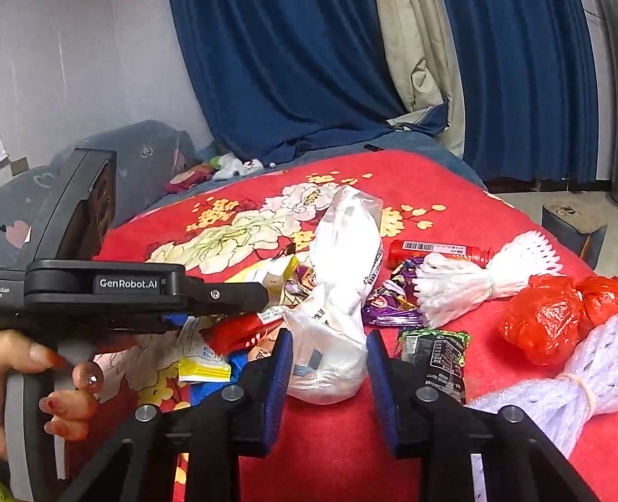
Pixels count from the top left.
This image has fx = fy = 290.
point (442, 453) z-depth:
50 millimetres
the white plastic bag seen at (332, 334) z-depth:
129 millimetres
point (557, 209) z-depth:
893 millimetres
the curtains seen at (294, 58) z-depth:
1412 millimetres
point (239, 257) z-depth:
314 millimetres
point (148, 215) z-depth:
646 millimetres
